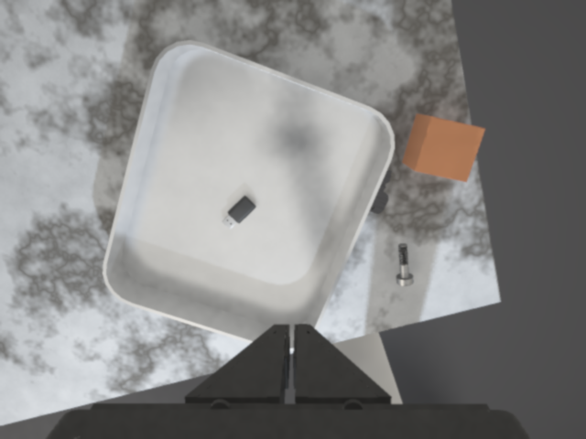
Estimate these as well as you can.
What's the distance from my viewpoint to the tray at pixel 222,158? Give it in cm. No need to be exact.
43

Camera distance of the block at pixel 442,147? Give it in cm. No need to be exact.
38

Can you measure the plug at pixel 239,211 to the bolt at pixel 404,267? Give it in cm. No need to be exact.
19

How far is the plug at pixel 239,211 from where the picture was taken? Give it in cm. No need to be exact.
44

As seen in the photo, which lies farther from the camera: the spot at 437,119 or the bolt at pixel 404,267?
bolt at pixel 404,267

